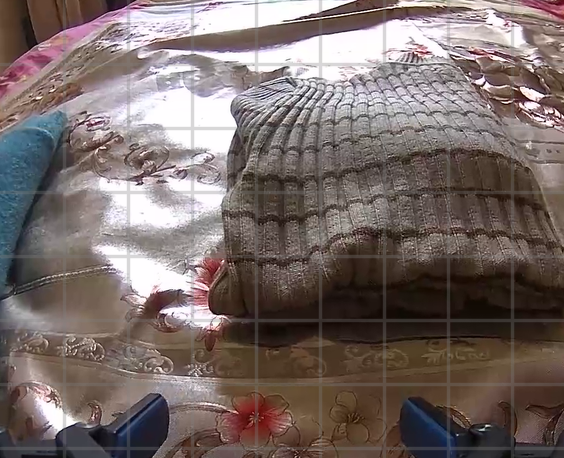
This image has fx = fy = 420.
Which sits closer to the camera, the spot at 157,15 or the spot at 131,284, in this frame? The spot at 131,284
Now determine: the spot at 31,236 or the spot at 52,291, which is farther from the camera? The spot at 31,236
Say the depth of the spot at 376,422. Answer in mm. Approximately 155 millimeters
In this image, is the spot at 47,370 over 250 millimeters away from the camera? No
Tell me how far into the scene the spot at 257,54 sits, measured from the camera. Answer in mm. Approximately 516 millimeters
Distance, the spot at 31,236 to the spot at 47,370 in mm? Approximately 139 millimeters
